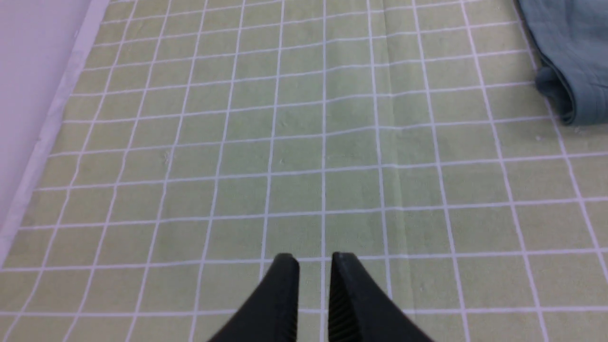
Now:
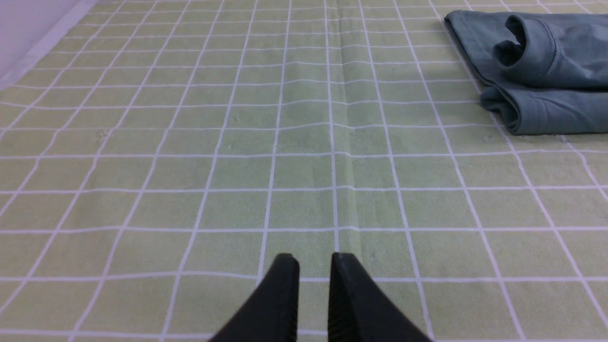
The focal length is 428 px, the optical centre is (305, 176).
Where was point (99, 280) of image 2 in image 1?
[192, 315]
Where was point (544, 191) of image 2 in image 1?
[593, 203]
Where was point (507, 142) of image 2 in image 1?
[559, 143]
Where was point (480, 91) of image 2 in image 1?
[537, 67]
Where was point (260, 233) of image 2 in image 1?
[319, 263]
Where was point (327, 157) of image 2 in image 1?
[375, 171]
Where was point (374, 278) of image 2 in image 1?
[422, 309]
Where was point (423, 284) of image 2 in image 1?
[467, 315]
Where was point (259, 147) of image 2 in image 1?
[308, 161]
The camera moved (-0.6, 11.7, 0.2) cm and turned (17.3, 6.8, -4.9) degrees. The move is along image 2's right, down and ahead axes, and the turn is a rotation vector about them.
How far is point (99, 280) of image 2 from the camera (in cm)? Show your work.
Match in image 1: (192, 315)
Lens distortion: small
With the camera's turn undone = (192, 315) rotated by (-17.3, -6.8, 4.9) degrees = (91, 474)
Disparity in y = 474 - 280 = 194 px
Pixels from centre = 474 - 176 = 298 px
Depth = (focal length * move down - pixels from centre * move ahead) / disparity = (428 * 11.7 - 298 * 0.2) / 194 = (5007.6 - 59.6) / 194 = 4948 / 194 = 25.5 cm
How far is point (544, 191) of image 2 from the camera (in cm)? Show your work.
Match in image 1: (593, 203)
Lens distortion: small
With the camera's turn undone = (593, 203) rotated by (-17.3, -6.8, 4.9) degrees = (533, 356)
Disparity in y = 356 - 191 = 165 px
Pixels from centre = 356 - 176 = 180 px
Depth = (focal length * move down - pixels from centre * move ahead) / disparity = (428 * 11.7 - 180 * 0.2) / 165 = (5007.6 - 36) / 165 = 4971.6 / 165 = 30.1 cm
